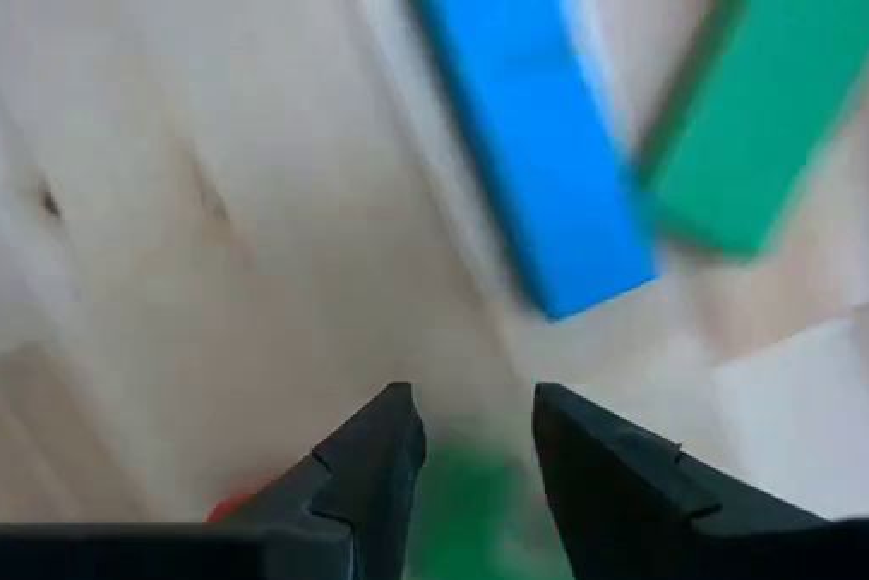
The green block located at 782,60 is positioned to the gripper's right.
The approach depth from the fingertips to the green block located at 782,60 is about 0.015m.
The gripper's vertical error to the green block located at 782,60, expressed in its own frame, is 0.064m up.
